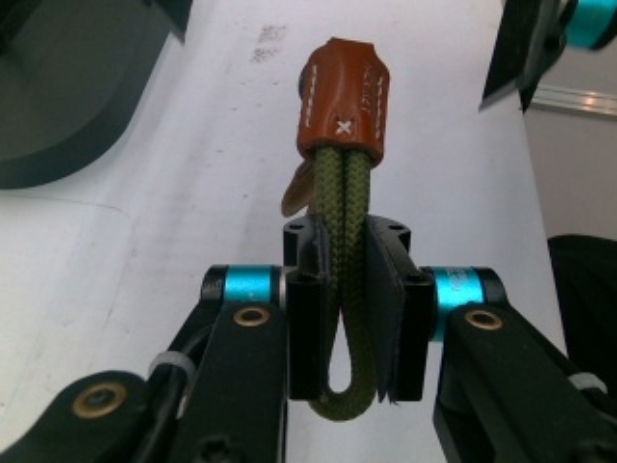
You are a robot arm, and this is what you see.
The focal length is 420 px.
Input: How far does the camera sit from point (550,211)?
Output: Approx. 101.6 centimeters.
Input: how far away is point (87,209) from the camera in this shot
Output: Approx. 27.4 centimeters.
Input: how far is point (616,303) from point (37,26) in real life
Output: Approx. 60.2 centimeters.
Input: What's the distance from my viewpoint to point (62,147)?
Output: Approx. 26.9 centimeters.
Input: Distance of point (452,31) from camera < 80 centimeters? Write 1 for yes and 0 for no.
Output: 1
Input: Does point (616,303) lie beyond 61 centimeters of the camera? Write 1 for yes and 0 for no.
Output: 0
